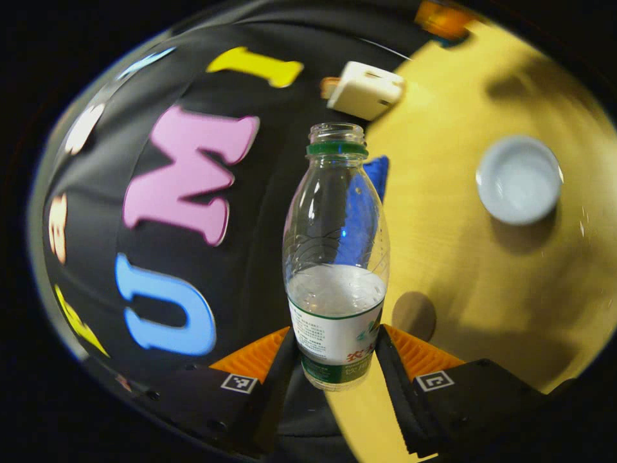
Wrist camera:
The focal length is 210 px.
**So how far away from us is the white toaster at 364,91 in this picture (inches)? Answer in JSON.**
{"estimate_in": 16.2}

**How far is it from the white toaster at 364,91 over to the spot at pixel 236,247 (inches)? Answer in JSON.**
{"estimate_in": 21.9}

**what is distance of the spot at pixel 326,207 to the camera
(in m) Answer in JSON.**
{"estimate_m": 0.095}

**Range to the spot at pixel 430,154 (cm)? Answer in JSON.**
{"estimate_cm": 28.8}

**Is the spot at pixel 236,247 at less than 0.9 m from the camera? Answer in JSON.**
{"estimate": true}

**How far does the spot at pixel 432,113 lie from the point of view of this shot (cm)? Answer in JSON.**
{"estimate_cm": 28.8}

